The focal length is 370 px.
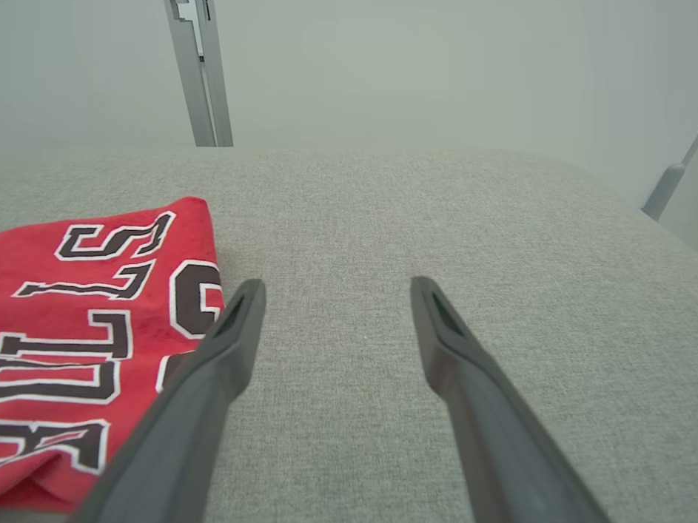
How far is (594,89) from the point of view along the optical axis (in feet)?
2.310

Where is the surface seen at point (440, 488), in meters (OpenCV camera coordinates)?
(0.039, 0.097, 0.157)

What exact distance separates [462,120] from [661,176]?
0.485m

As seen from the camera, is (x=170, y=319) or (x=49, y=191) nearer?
(x=170, y=319)

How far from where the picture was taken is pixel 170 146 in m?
0.713

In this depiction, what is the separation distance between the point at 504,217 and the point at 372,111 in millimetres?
467

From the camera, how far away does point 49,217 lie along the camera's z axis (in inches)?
10.62

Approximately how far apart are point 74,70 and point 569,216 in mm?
810

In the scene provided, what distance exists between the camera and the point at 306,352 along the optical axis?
0.197 metres

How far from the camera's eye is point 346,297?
9.01 inches

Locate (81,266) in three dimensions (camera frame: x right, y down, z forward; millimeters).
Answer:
(-148, 3, 191)

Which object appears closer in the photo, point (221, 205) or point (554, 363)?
point (554, 363)

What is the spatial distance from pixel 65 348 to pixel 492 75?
2.477ft

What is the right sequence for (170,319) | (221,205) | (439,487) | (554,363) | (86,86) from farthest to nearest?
(86,86), (221,205), (554,363), (170,319), (439,487)

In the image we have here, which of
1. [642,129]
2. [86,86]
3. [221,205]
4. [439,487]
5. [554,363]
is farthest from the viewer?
[642,129]

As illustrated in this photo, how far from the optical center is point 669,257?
28.9 centimetres

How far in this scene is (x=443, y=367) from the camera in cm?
8.4

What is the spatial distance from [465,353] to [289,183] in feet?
0.937

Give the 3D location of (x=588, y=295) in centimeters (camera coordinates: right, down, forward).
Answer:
(15.9, 2.3, 25.1)

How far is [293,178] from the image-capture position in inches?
13.68

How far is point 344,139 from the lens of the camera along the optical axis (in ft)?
2.384

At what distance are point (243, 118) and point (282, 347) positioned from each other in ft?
2.023

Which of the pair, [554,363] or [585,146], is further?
[585,146]
